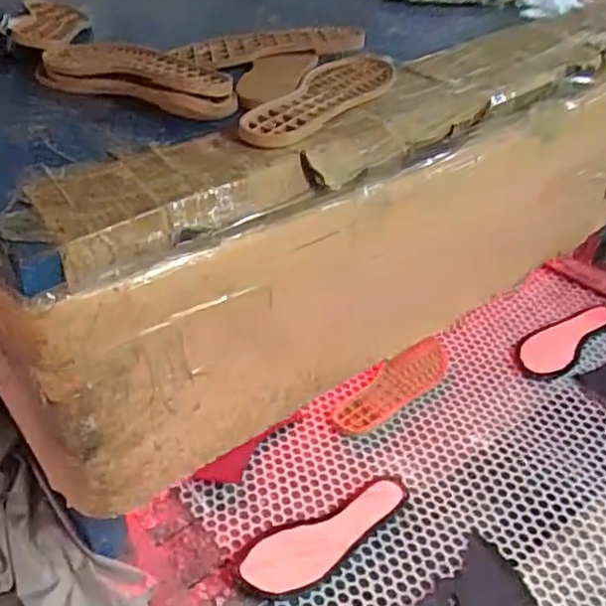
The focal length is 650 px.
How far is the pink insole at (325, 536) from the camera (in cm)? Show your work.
Edge pixels: (238, 576), (407, 492)
Real span ≈ 21.8 cm
Span in the image = sqrt((407 - 238)^2 + (576 - 492)^2) = 189 px
Depth = focal length * real span / span in the image = 650 * 21.8 / 189 = 75.0 cm
